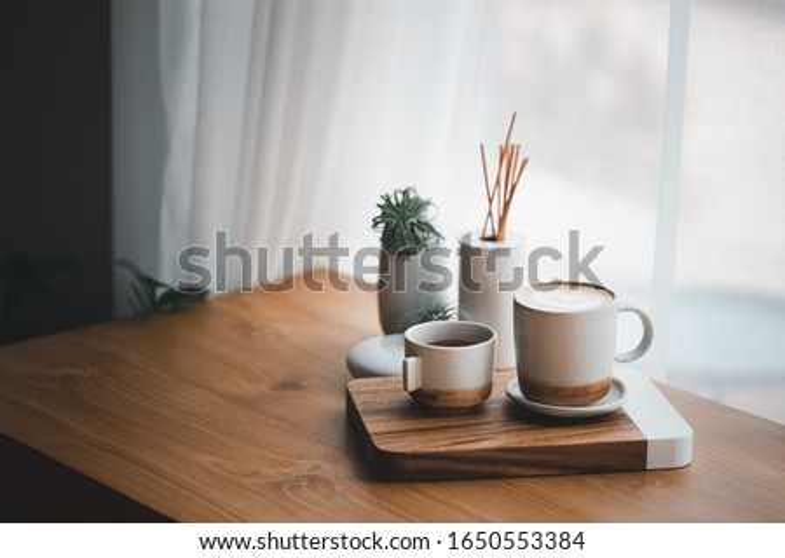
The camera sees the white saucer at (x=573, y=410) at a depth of 143.3 centimetres.
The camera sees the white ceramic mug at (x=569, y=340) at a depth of 141.8 centimetres.
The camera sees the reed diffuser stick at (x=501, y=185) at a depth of 178.7 centimetres.
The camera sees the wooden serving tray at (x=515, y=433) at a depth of 142.8 centimetres.
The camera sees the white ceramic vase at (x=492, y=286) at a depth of 159.1 centimetres.
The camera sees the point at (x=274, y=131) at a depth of 186.0 centimetres.
